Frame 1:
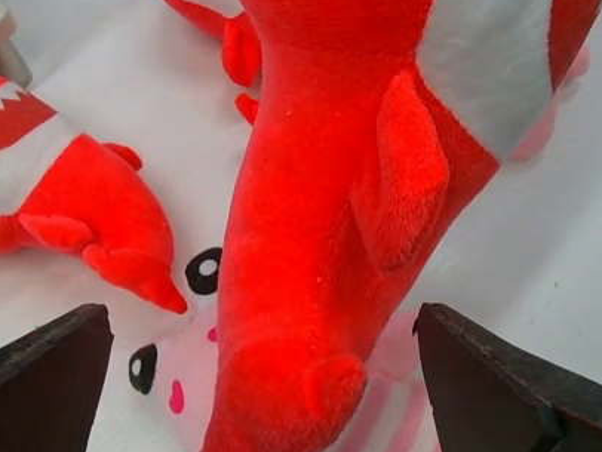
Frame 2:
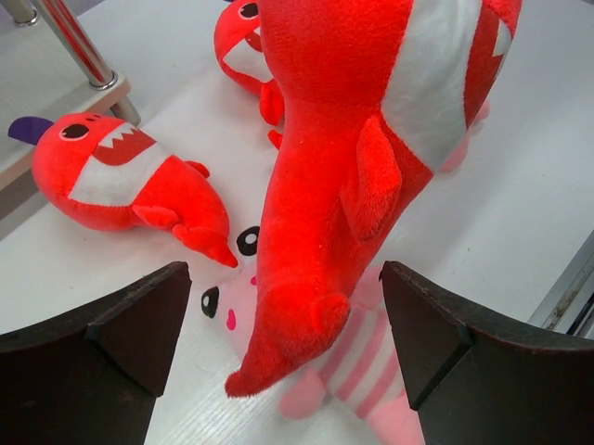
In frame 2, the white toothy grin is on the left.
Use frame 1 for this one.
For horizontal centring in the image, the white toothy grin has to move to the right.
